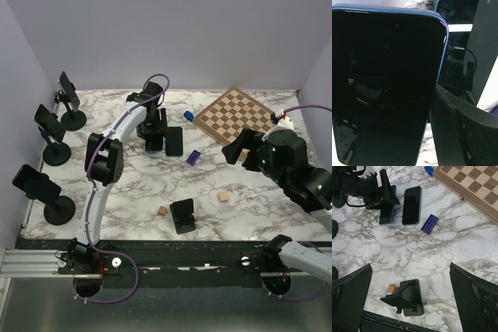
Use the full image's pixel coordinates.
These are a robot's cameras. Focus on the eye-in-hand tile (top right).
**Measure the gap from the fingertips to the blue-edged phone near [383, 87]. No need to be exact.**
approx. 1 in

